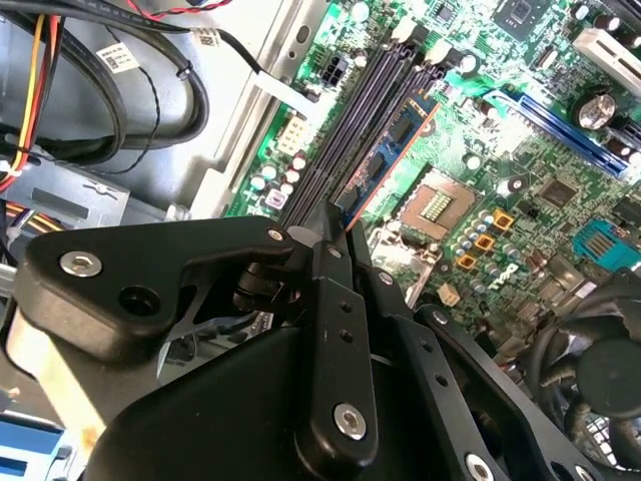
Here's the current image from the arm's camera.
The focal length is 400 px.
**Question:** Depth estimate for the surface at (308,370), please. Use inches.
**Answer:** 2.8

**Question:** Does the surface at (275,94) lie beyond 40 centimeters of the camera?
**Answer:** No

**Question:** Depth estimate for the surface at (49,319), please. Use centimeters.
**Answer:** 6.4

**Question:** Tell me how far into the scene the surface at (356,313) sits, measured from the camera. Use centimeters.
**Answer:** 9.1

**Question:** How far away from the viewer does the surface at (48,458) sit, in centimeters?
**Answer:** 12.8

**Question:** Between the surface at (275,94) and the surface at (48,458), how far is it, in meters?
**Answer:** 0.177

